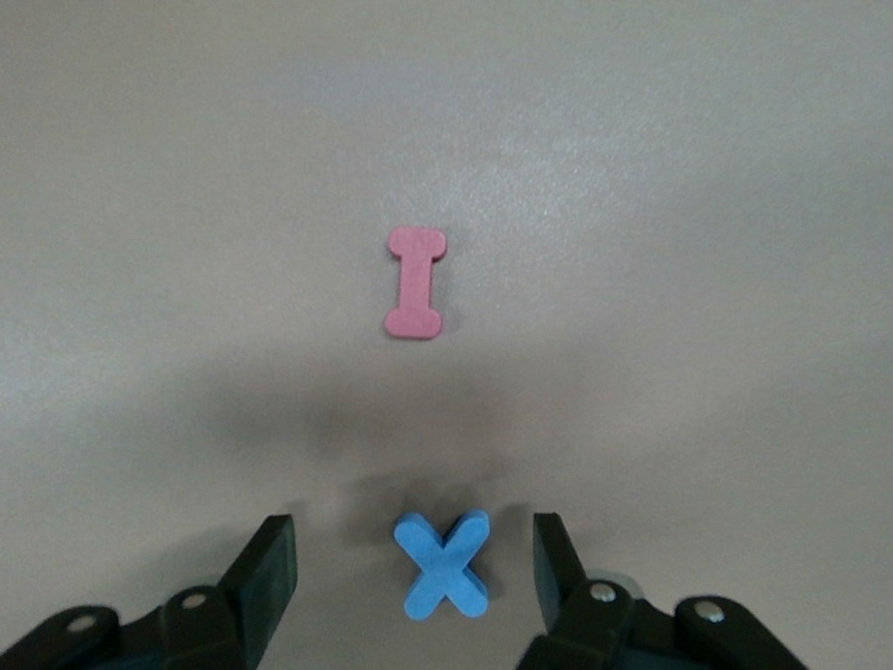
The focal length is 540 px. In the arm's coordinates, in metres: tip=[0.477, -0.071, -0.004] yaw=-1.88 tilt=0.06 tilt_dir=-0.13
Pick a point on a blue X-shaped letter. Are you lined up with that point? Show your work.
Blue X-shaped letter: at (448, 578)
Going straight down, the gripper lands at: (413, 533)
Error right in the picture ≈ 0.011 m
Error up in the picture ≈ -0.013 m
Picture right, in the arm's axes = (cos(yaw), sin(yaw)) = (cos(-1.88), sin(-1.88)) = (-0.304, -0.953)
Picture up, in the arm's axes = (-sin(yaw), cos(yaw)) = (0.953, -0.304)
Move = error right × picture right + error up × picture up = 0.011 × (-0.304, -0.953) + (-0.013) × (0.953, -0.304) = (-0.016, -0.007) m
Goal = tip + move = (0.477, -0.071) + (-0.016, -0.007) = (0.461, -0.078) m
Distance to move = √((-0.016)² + (-0.007)²) = 0.017 m
Lined up (within 0.02 m)? 0.017 < 0.02, so yes
